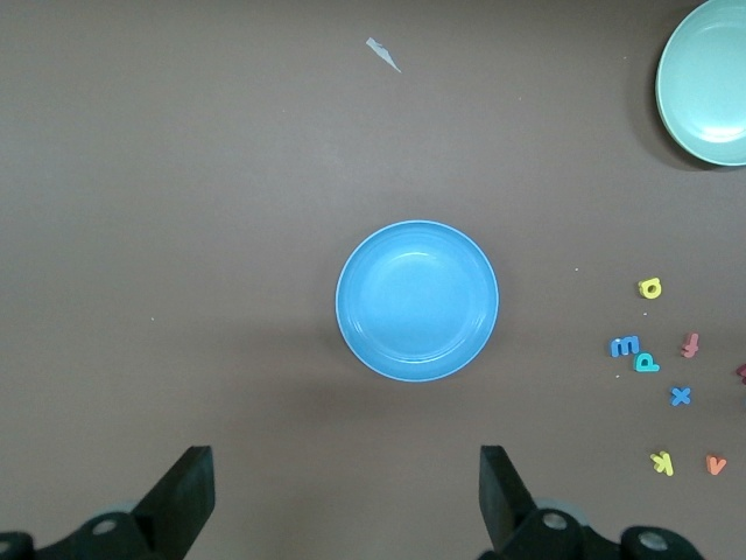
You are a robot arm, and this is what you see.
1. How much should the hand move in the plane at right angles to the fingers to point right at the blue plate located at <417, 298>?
6.1 centimeters right; 1.1 centimeters up
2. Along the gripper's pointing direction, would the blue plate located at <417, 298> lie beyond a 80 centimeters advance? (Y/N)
N
